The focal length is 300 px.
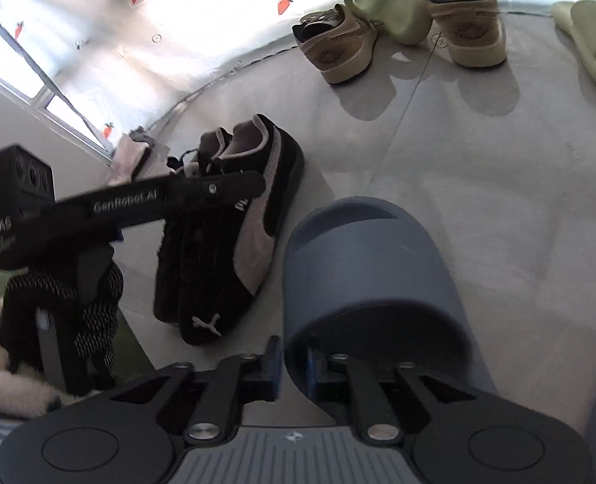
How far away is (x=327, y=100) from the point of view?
0.397 m

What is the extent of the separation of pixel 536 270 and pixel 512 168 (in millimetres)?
91

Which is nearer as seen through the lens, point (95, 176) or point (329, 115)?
point (329, 115)

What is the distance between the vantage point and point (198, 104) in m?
0.820

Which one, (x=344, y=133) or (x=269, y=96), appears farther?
(x=269, y=96)

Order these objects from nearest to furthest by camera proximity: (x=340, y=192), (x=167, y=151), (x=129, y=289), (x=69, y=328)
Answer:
(x=69, y=328), (x=340, y=192), (x=129, y=289), (x=167, y=151)

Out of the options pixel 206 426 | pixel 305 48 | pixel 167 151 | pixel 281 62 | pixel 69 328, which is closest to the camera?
pixel 206 426

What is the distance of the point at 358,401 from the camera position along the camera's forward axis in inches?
2.60

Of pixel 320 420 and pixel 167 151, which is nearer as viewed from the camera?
pixel 320 420

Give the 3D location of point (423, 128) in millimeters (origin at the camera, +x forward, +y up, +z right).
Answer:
(272, 117, 125)

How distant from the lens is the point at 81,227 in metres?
0.129

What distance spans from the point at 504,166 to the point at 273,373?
0.237 metres

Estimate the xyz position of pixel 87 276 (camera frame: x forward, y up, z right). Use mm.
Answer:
(153, -18, -130)

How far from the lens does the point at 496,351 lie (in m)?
0.152

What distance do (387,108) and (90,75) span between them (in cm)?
105.2

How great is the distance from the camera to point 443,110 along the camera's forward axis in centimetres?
26.7

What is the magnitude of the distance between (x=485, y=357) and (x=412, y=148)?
19.8 centimetres

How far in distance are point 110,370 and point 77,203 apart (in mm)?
115

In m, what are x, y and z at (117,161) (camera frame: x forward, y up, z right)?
(0.886, 0.293, -0.617)

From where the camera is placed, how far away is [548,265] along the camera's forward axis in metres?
0.152

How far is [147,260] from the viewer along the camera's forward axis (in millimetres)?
495

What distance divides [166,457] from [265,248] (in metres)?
0.243

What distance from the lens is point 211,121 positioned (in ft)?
2.141
